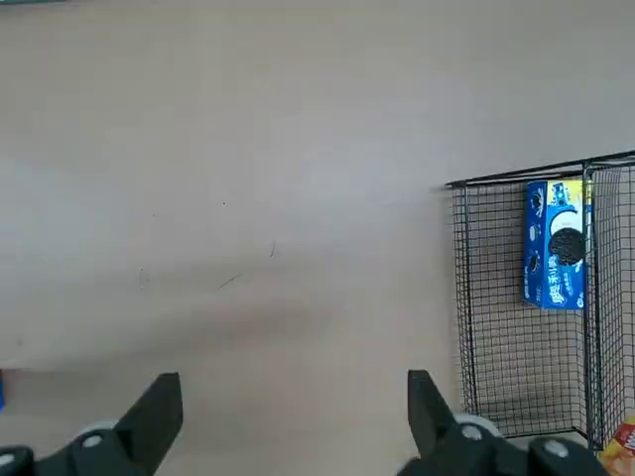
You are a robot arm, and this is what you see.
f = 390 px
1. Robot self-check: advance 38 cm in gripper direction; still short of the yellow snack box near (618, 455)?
No.
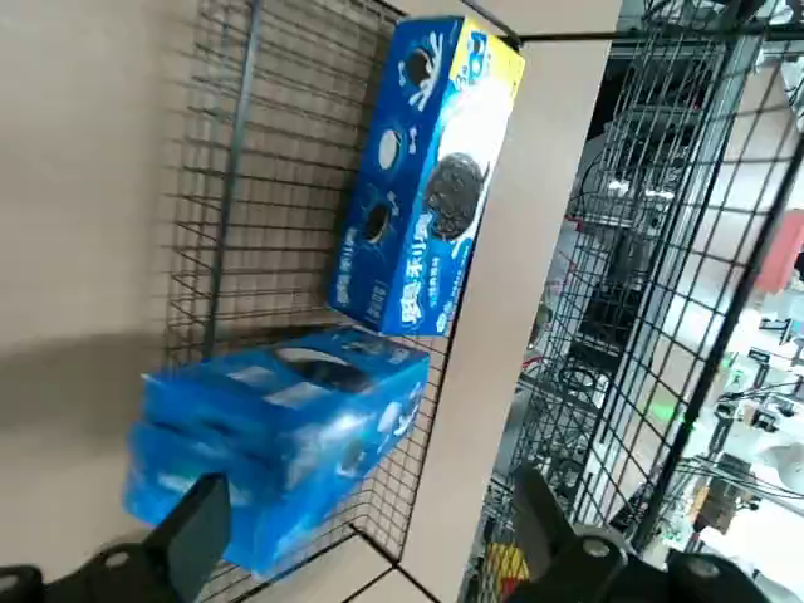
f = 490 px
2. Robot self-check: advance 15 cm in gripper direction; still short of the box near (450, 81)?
No.
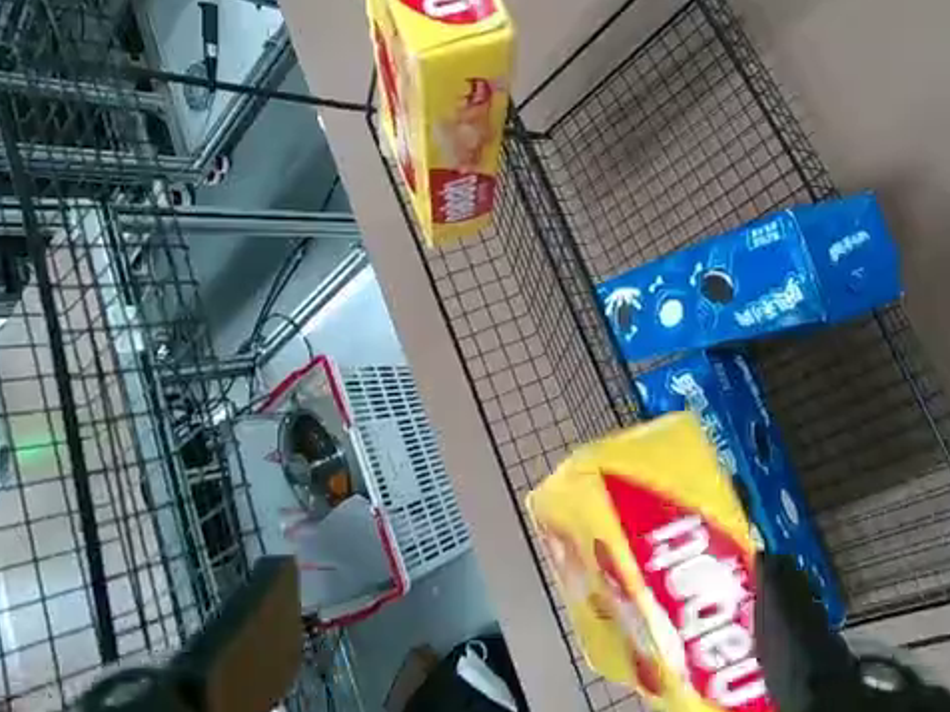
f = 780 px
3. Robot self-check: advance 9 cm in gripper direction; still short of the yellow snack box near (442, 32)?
Yes.
